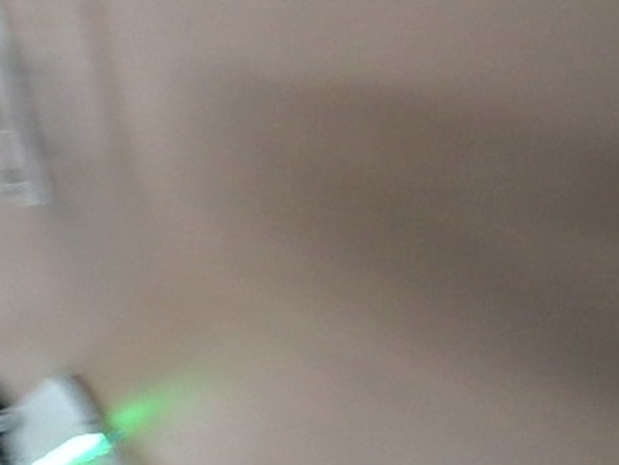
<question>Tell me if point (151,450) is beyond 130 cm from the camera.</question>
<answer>No.</answer>
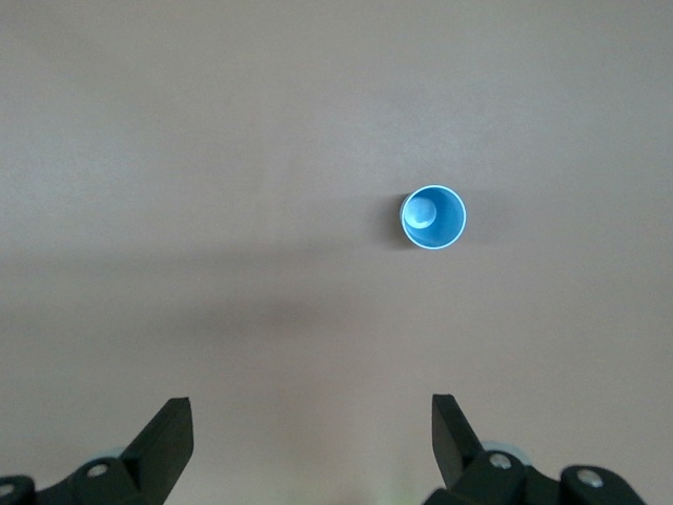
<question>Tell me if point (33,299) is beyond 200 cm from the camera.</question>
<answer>No.</answer>
